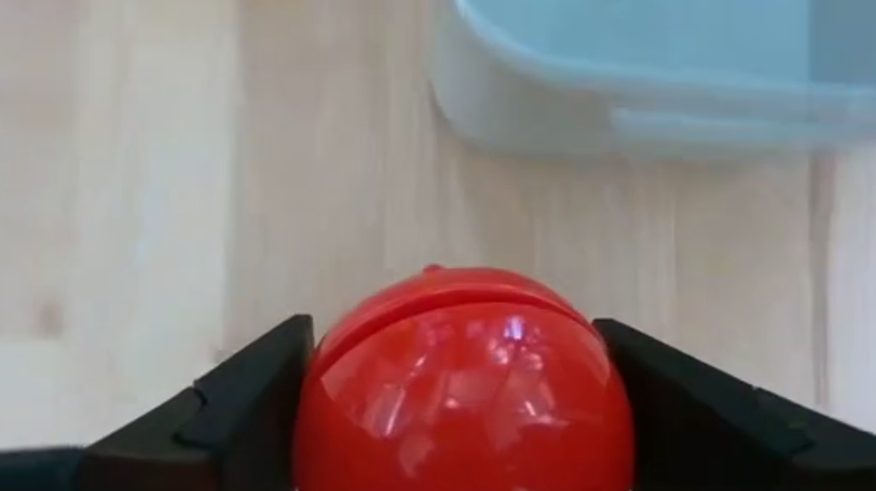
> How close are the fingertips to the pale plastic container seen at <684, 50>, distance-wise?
135 millimetres
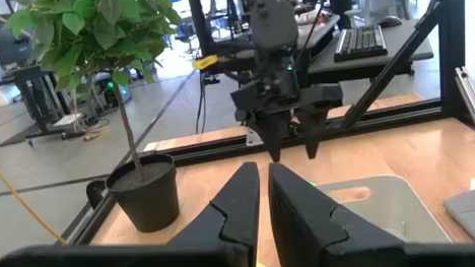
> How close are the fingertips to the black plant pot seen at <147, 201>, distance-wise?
449 millimetres
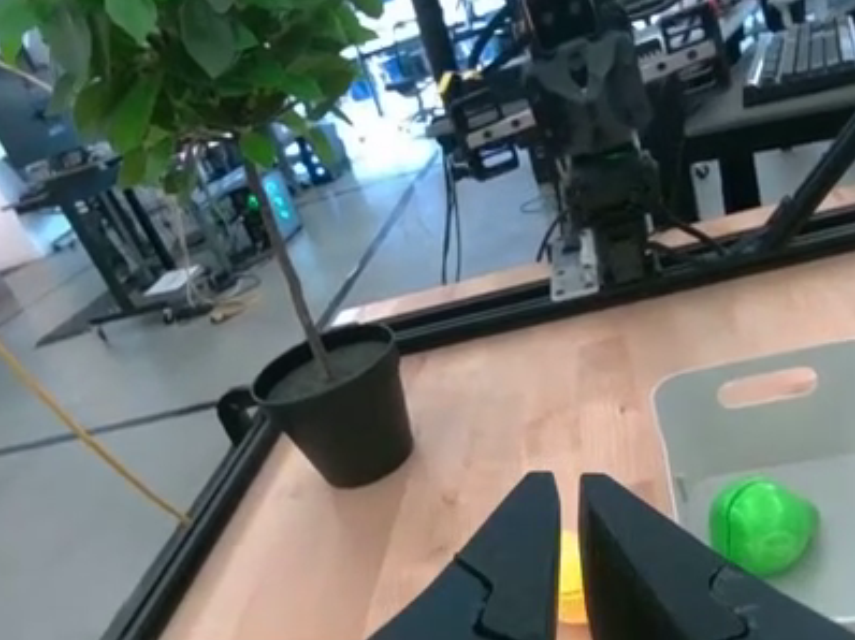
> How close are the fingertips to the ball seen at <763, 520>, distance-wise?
286 millimetres
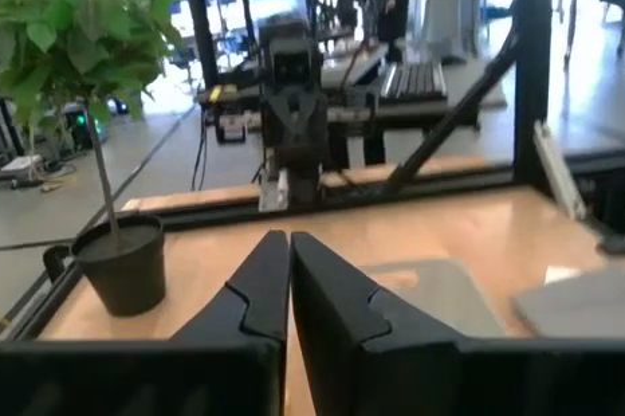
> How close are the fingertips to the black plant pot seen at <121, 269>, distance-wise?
445 millimetres
